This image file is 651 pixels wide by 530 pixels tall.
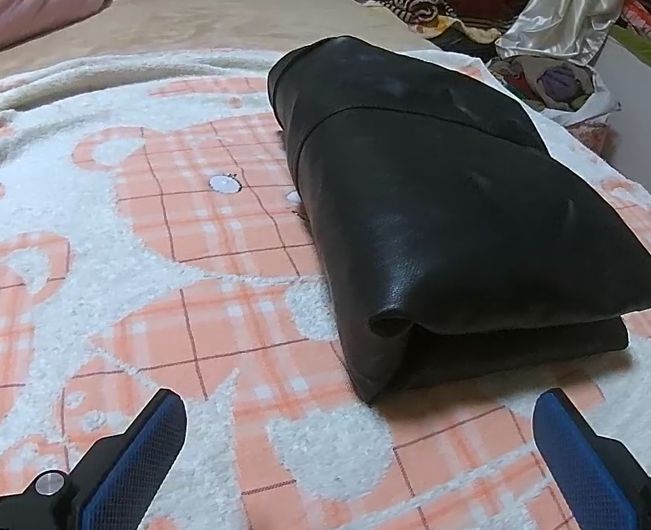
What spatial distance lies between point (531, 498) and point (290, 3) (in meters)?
1.315

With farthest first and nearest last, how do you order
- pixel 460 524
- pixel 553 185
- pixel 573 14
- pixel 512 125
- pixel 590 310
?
pixel 573 14 > pixel 512 125 > pixel 553 185 > pixel 590 310 > pixel 460 524

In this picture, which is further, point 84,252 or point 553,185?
point 84,252

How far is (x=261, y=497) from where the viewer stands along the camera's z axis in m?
0.164

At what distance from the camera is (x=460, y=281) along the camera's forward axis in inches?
6.66

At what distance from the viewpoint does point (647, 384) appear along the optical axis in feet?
0.775

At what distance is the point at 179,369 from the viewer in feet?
0.680

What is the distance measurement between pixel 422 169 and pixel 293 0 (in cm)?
124.8

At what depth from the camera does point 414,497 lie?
17.5 centimetres

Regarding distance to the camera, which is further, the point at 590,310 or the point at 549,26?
the point at 549,26

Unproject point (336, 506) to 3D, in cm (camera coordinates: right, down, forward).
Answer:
(0.3, 10.6, 16.7)

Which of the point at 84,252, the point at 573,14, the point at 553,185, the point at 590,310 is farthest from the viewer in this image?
the point at 573,14

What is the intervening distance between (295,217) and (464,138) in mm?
139

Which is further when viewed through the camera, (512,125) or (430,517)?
(512,125)

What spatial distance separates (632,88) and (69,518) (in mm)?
2030

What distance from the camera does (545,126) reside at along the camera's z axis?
577mm

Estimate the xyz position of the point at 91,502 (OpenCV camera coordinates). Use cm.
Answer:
(-4.5, 4.4, 6.3)

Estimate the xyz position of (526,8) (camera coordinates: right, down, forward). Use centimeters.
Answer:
(87.1, -116.3, 151.1)

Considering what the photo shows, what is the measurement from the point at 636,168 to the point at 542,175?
1.709m

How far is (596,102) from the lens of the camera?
1.276 meters

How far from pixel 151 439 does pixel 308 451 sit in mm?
110

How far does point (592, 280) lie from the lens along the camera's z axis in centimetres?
19.0

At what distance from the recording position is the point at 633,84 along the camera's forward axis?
1348 millimetres
